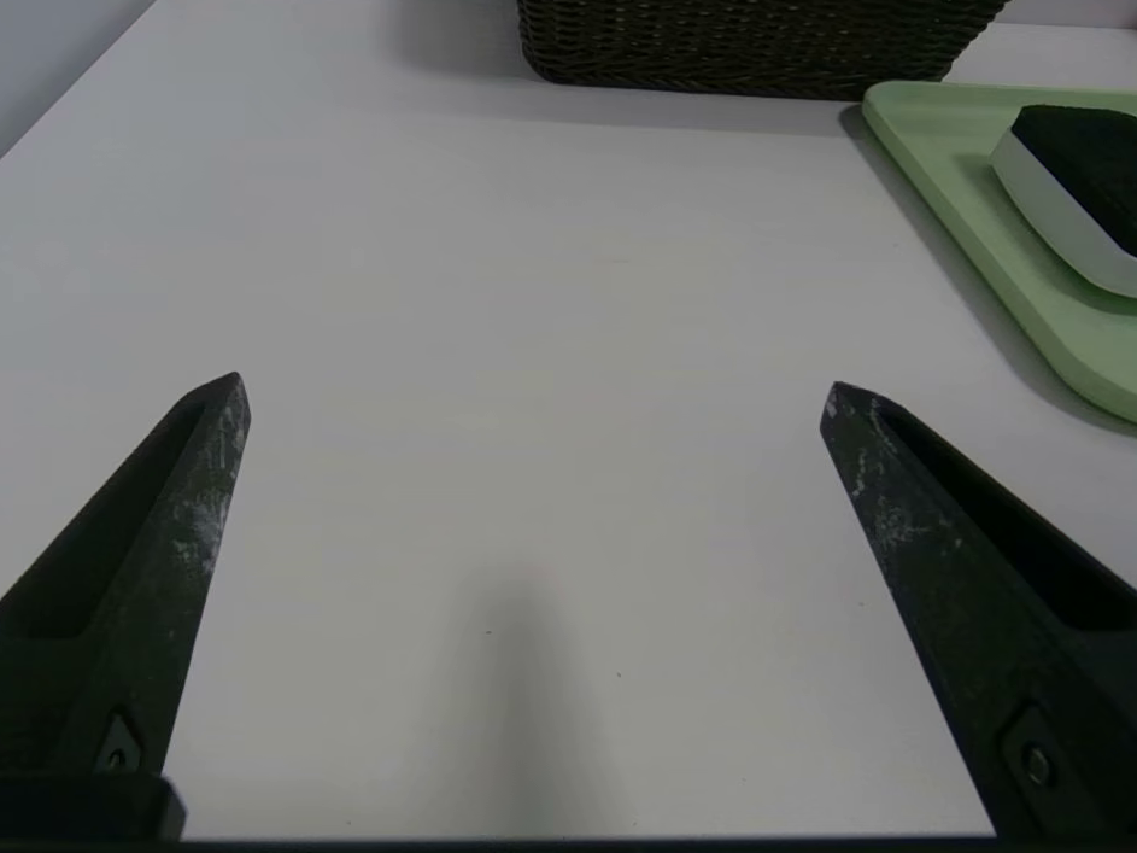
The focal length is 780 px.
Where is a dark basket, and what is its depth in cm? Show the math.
Location: (757, 40)
Edge pixels: (523, 42), (968, 42)
Apparent size = 968 - 523 = 445 px
Actual size: about 23.4 cm
Distance = focal length * actual size / apparent size = 780 * 23.4 / 445 = 41.0 cm
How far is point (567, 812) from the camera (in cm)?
16.3
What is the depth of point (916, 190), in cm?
36.6
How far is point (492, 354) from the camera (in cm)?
26.8
